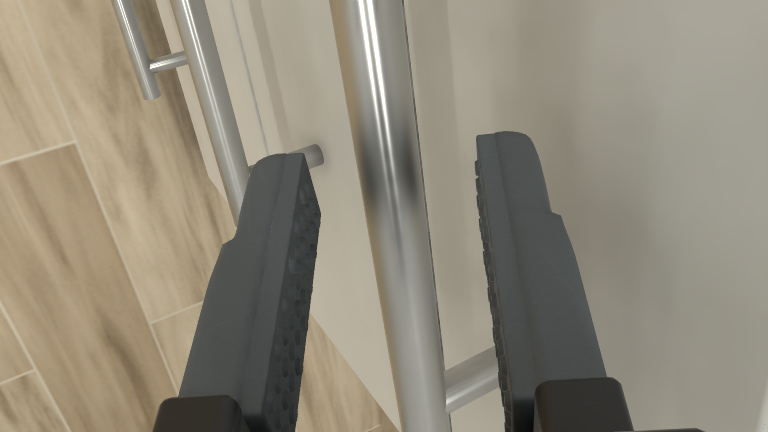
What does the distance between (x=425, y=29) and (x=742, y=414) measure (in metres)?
0.113

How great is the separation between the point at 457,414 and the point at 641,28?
17.8 centimetres

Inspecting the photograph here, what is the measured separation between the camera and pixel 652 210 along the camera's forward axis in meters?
0.123

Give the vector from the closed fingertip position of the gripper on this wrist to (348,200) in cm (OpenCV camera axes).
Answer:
(-1.7, 0.1, 14.8)

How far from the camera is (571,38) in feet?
0.412

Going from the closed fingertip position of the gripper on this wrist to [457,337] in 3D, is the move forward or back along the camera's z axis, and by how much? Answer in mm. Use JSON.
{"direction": "forward", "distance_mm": 95}

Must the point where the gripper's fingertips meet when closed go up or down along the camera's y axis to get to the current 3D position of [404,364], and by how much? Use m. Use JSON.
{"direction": "down", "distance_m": 0.041}

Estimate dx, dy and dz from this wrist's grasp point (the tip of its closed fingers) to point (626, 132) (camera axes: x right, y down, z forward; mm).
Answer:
(42, -7, -9)

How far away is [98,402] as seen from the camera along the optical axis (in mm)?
708

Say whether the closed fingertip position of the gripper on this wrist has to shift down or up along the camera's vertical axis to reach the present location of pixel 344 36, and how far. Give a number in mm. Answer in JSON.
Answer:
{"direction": "up", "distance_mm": 22}

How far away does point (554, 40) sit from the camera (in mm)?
130

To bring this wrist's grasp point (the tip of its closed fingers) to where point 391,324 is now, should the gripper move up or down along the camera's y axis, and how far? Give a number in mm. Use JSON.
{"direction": "down", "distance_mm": 31}

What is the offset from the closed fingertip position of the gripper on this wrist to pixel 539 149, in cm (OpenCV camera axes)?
(3.2, -0.7, 1.7)

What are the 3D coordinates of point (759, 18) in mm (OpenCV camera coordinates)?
(52, -27, 91)

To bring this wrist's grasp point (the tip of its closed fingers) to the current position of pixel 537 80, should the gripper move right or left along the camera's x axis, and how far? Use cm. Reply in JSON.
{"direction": "right", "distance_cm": 3.0}

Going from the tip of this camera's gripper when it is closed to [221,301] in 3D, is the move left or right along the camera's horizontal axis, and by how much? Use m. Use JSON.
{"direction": "left", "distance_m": 0.027}

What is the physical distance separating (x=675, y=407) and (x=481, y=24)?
0.092 metres

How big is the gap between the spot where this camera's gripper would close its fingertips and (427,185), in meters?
0.075

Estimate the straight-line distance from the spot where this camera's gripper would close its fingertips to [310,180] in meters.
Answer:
0.016

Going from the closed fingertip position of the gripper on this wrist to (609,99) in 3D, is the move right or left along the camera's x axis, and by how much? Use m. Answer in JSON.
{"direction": "right", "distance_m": 0.040}
